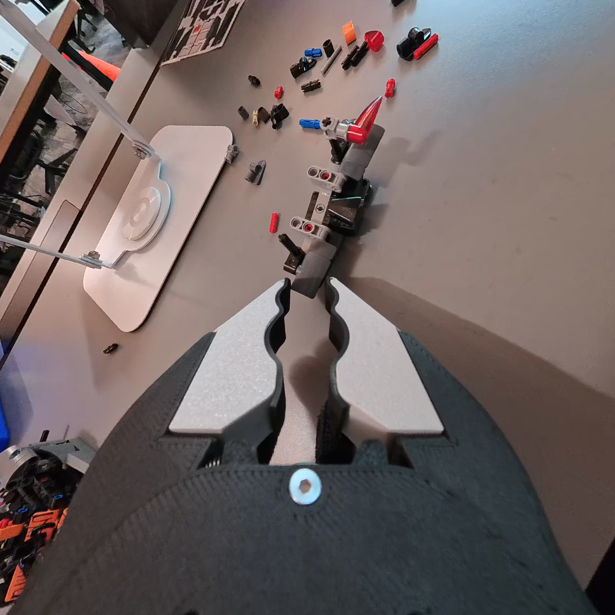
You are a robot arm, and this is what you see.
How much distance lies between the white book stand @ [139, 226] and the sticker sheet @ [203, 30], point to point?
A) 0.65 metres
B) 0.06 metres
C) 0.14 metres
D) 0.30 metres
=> D
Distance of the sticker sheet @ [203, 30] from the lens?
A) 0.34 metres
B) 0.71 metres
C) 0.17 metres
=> A
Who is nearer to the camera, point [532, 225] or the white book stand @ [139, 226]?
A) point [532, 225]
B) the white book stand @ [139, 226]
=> A
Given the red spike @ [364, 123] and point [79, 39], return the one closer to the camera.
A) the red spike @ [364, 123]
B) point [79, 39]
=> A
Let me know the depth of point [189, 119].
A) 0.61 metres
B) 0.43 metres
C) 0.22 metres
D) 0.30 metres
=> D
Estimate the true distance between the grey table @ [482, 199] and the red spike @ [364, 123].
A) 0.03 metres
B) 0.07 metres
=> B
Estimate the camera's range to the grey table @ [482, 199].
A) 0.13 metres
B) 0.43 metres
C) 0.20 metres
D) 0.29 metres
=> A
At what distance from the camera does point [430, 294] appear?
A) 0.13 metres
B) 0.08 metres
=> A
